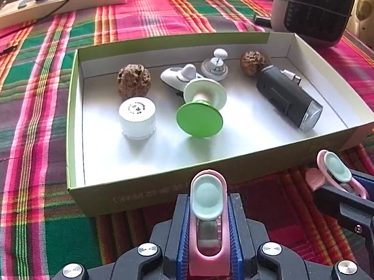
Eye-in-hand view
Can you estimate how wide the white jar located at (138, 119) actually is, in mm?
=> 26 millimetres.
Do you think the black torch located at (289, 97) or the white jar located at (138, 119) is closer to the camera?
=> The white jar.
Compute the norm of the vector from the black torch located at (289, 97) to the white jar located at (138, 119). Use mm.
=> 123 millimetres.
